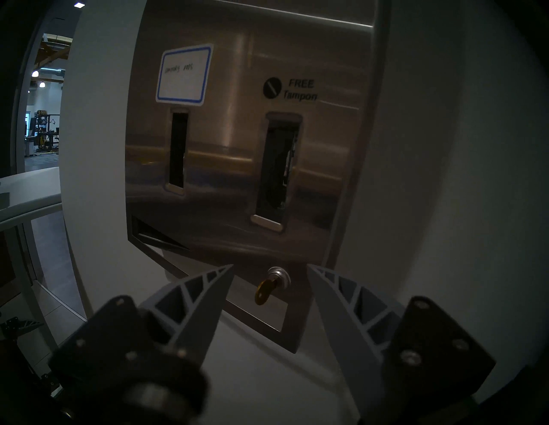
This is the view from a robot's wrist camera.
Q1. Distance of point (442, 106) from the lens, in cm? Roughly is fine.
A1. 22 centimeters

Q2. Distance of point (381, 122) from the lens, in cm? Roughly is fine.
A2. 25 centimeters

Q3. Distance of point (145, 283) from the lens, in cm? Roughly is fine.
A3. 41 centimeters

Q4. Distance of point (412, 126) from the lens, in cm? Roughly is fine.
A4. 24 centimeters

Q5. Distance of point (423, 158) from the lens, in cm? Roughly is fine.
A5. 25 centimeters

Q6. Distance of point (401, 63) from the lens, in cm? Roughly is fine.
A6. 22 centimeters

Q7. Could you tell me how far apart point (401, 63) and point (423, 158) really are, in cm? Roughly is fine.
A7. 12 centimeters

